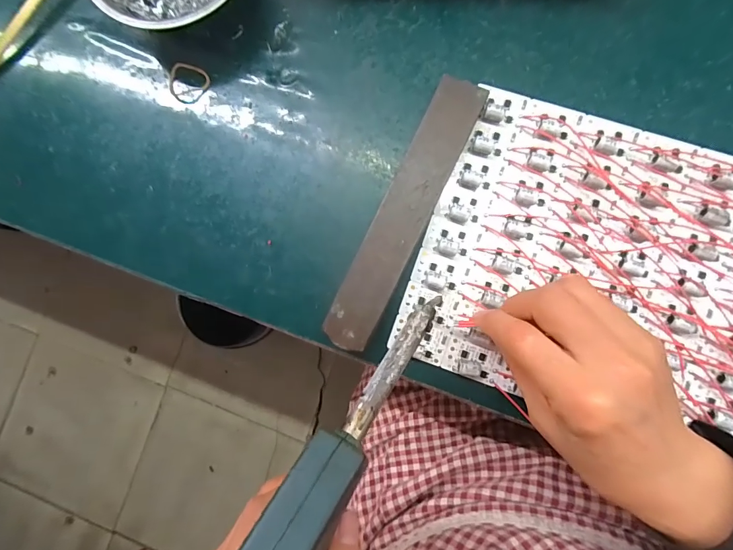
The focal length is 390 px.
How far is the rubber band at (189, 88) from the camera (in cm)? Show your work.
Edge pixels: (185, 63), (185, 104)
True size ≈ 3.2 cm
Size in the image = 104 − 63 = 41 px
Distance = focal length × true size ÷ size in the image = 390 × 3.2 ÷ 41 = 30.4 cm
